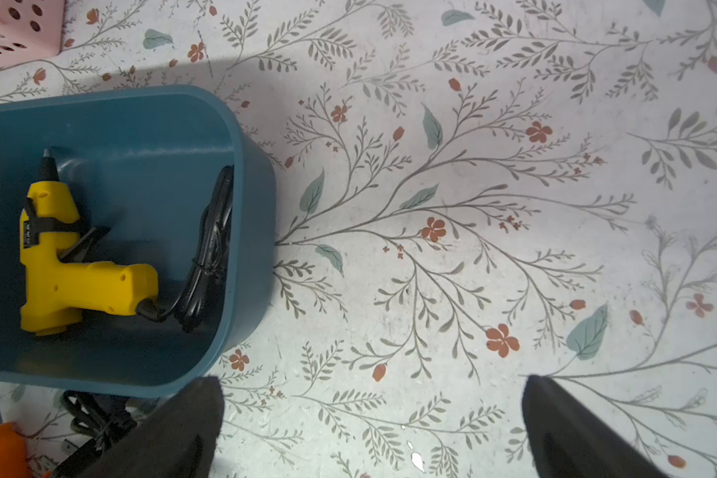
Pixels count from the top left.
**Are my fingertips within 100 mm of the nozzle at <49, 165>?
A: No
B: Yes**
A

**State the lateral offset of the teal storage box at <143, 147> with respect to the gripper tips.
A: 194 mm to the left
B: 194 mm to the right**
A

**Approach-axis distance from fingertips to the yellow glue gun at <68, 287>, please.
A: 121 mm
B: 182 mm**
A

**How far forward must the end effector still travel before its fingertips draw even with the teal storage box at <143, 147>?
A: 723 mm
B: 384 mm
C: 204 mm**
C

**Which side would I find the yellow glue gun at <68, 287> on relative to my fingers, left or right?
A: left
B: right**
A

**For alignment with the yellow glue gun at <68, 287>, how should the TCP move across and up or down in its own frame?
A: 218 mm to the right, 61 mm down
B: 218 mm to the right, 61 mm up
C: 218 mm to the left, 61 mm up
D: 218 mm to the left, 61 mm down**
D

